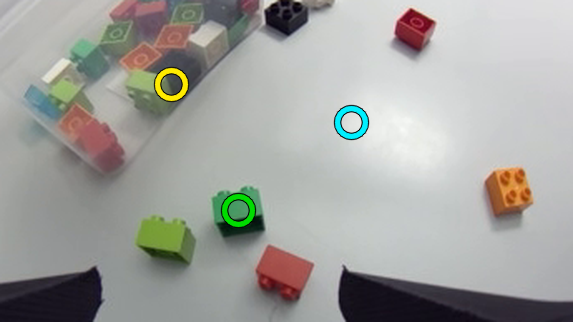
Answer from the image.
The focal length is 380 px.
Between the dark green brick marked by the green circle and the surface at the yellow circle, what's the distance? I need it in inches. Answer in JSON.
{"result_in": 4.9}
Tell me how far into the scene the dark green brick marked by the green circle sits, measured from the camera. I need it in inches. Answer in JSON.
{"result_in": 9.5}
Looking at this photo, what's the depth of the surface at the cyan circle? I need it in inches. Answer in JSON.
{"result_in": 12.2}
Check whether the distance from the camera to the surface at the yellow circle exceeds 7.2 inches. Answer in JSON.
{"result": true}
